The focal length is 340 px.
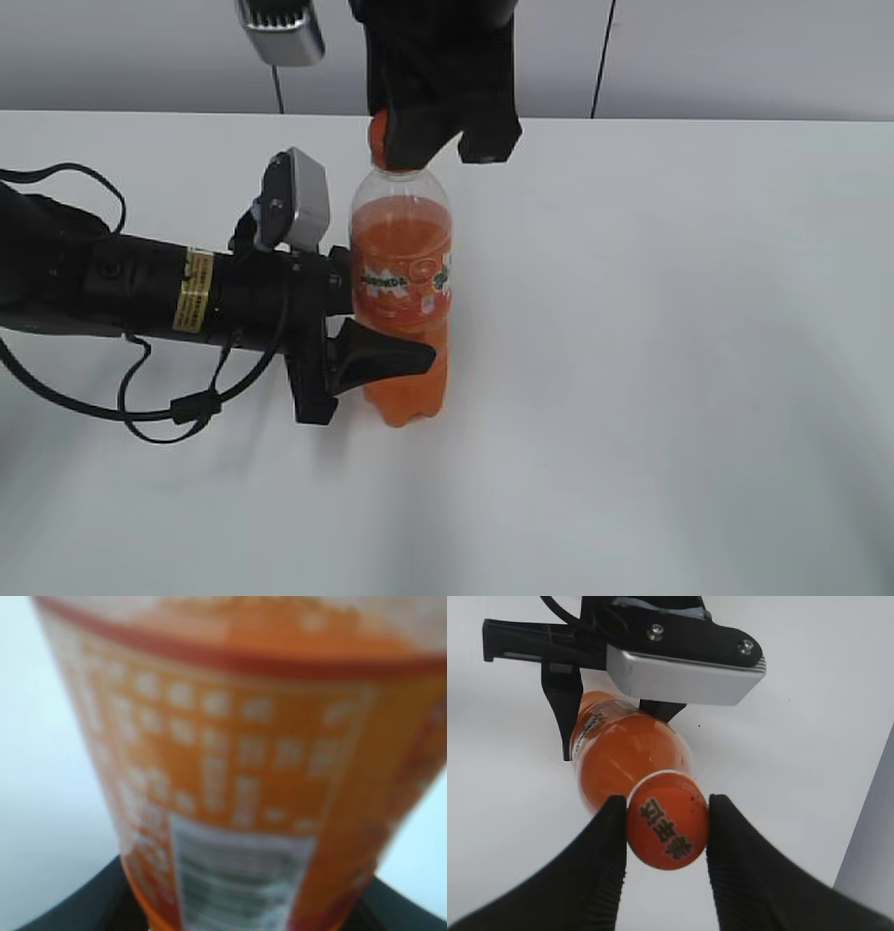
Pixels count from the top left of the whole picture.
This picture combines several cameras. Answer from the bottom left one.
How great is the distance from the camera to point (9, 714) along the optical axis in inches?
9.66

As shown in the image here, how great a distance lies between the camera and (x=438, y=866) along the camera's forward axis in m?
0.183

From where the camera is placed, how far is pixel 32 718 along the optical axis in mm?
239

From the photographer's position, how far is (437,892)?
17.2 cm

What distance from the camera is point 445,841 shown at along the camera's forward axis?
0.636ft
